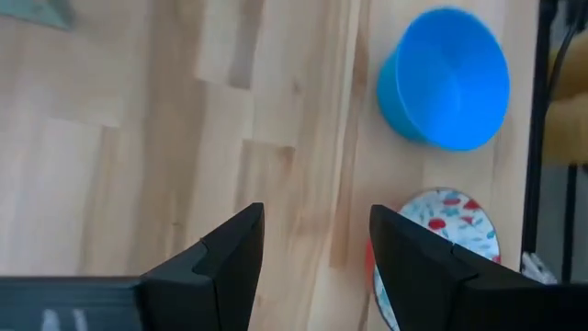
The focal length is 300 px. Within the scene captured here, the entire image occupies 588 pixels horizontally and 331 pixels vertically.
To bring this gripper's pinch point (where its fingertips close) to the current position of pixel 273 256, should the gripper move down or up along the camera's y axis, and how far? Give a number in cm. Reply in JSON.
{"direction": "down", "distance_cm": 5.5}

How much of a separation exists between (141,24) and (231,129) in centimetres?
10.3

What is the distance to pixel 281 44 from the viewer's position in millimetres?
261

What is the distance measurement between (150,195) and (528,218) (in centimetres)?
40.9

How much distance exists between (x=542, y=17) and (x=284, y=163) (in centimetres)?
38.0

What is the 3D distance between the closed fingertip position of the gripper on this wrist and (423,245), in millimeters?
41

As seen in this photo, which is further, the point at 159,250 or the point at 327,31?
the point at 327,31

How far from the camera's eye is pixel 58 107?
0.672ft

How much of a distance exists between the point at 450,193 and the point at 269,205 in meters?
0.16

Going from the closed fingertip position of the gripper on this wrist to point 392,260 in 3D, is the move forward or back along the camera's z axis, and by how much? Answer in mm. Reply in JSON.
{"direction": "back", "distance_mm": 21}

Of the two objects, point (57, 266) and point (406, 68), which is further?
point (406, 68)

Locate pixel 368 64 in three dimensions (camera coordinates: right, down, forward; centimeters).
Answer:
(7.1, -10.0, 28.9)

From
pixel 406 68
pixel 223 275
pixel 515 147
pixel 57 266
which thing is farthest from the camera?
pixel 515 147

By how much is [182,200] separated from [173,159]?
3.2 cm

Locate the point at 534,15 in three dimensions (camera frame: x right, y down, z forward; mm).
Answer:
(300, -192, 370)

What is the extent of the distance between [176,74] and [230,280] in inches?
8.20

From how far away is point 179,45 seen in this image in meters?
0.23

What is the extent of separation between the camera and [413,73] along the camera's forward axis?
0.29 metres

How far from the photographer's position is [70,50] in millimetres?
209

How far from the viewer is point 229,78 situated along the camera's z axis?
0.24 metres

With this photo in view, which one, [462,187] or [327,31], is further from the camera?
[462,187]

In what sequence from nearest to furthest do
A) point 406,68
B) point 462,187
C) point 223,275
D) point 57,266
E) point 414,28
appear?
point 223,275, point 57,266, point 414,28, point 406,68, point 462,187

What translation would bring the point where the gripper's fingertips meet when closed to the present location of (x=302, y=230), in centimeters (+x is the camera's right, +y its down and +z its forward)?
(-0.4, 3.5, 14.8)

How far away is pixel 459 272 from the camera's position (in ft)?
0.20

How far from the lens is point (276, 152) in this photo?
25.4 cm

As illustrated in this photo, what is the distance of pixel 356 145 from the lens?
280mm

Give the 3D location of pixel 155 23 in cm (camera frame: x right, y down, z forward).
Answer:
(-10.9, -11.2, 22.8)
